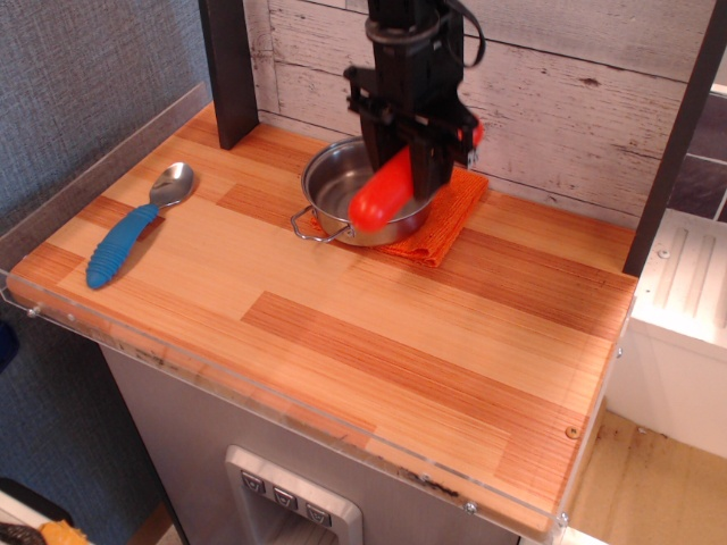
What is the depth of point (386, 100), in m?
0.399
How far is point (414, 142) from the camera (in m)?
0.397
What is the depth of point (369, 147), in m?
0.434
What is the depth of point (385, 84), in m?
0.391
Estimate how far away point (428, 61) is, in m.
0.378
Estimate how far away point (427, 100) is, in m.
0.393
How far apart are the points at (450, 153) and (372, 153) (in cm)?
6.3
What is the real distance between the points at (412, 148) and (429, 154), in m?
0.012
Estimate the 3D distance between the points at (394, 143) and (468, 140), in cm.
7.1
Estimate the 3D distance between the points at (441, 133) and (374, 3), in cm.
7.9
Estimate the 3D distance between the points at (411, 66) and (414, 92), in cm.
1.6
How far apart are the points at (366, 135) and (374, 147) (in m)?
0.009
